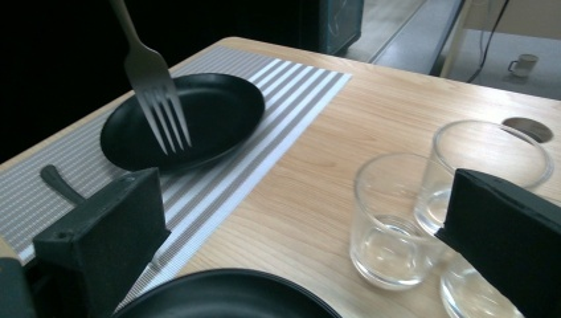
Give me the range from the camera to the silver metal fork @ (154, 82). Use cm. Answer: 16.8cm
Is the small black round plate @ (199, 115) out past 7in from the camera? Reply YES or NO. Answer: YES
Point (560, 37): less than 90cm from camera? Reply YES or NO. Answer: NO
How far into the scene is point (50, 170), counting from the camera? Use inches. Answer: 13.7in
